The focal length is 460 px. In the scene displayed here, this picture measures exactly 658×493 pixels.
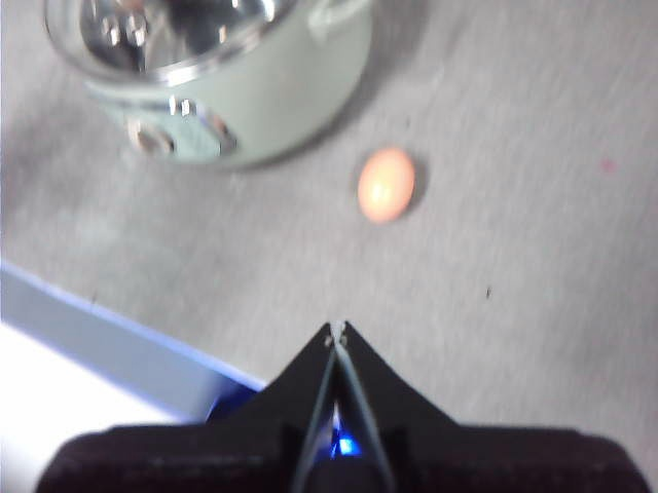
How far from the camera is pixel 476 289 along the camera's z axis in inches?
13.50

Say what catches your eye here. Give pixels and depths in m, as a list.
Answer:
- egg (386, 185): 0.349 m

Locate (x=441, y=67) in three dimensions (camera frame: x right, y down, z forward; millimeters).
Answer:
(93, -158, 413)

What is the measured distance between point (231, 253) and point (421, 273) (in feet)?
0.542

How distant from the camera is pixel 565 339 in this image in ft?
1.041

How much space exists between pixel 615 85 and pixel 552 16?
0.086 meters

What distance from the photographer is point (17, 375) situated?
42.6 cm

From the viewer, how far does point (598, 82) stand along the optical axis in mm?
369

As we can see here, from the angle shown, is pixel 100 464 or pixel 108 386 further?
pixel 108 386

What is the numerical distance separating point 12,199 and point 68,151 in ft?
0.257

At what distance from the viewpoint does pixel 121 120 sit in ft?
1.133

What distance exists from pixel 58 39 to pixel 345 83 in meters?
0.227

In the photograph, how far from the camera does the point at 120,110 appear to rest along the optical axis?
0.332 m

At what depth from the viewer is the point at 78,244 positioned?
0.452 m

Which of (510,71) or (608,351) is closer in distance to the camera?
(608,351)

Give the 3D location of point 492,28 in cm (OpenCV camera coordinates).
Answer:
(13.8, -19.2, 41.2)

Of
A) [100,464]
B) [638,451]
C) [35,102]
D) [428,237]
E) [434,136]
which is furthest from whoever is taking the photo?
[35,102]

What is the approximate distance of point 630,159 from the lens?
344mm
